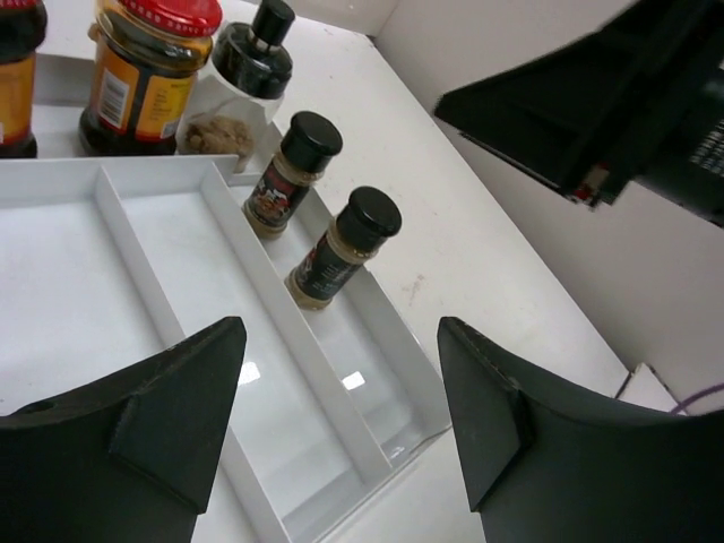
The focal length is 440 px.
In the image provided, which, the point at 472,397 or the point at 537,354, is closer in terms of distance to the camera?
the point at 472,397

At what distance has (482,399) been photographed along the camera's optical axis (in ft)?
0.326

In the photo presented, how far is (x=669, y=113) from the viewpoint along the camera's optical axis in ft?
0.584

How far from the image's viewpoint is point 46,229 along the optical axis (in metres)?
0.273

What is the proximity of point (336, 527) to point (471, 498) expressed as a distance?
0.516 feet

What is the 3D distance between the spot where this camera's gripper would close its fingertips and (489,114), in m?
0.135

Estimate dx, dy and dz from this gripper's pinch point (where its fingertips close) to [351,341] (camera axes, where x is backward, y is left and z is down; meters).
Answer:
(-0.211, -0.003, 0.035)

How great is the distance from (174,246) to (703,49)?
0.310m

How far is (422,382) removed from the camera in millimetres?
347

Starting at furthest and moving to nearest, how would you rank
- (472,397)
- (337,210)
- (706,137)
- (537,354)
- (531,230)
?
(531,230), (537,354), (337,210), (706,137), (472,397)

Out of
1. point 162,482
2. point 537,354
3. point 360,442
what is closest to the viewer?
point 162,482

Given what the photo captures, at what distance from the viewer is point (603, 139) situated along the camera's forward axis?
0.614 feet

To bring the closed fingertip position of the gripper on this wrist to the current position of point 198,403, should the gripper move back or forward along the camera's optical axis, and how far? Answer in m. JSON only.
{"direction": "back", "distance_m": 0.044}

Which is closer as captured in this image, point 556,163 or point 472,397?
point 472,397

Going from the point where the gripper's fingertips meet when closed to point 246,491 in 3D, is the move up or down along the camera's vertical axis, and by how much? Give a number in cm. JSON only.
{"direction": "down", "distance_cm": 10.2}

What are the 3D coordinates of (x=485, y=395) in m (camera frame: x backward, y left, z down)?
(-0.096, -0.029, 0.026)

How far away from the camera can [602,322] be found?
2.198ft

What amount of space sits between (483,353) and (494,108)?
0.150 m

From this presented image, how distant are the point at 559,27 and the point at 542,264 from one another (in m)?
0.342

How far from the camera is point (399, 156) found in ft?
1.943

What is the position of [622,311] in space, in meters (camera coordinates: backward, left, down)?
(-0.648, -0.399, 0.050)

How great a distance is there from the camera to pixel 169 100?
28.5 cm

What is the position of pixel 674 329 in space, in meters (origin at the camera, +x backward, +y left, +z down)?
(-0.609, -0.448, 0.072)

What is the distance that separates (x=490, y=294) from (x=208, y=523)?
0.395 m

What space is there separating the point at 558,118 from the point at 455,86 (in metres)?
0.621

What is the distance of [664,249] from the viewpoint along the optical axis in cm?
59.7
